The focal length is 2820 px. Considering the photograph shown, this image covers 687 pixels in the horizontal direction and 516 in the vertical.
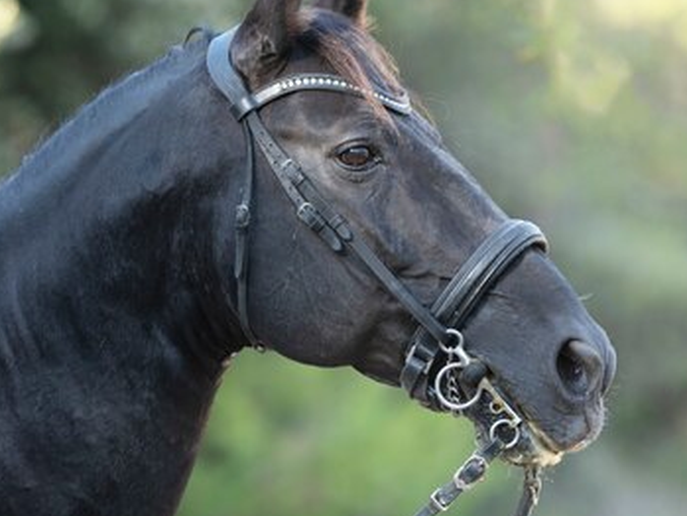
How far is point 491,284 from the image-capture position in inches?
229

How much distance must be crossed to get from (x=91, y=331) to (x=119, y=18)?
32.5ft

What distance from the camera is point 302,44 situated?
6145 millimetres

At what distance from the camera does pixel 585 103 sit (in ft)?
74.4

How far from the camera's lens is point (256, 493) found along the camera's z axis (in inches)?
757

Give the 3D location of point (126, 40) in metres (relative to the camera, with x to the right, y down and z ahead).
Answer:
(-1.21, -1.21, 15.78)

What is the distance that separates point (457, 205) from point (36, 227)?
95cm

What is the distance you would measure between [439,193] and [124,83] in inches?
35.0

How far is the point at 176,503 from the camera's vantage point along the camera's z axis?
627 centimetres

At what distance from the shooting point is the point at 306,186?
19.4 ft

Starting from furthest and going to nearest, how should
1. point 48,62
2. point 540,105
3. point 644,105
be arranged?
point 644,105 > point 540,105 > point 48,62

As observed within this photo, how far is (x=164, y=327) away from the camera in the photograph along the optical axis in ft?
20.1

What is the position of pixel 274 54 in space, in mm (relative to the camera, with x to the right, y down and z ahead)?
(-148, -437, 6049)

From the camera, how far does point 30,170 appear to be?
636cm

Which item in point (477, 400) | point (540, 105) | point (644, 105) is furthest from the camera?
point (644, 105)

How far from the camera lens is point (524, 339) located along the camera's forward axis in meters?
5.80

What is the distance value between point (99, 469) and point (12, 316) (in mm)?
403

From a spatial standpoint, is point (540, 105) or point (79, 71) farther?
point (540, 105)

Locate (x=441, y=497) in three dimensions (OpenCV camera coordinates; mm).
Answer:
(217, 527, 6206)

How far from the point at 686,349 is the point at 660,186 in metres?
2.60

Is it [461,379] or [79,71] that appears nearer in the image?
[461,379]

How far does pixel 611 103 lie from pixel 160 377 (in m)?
20.5
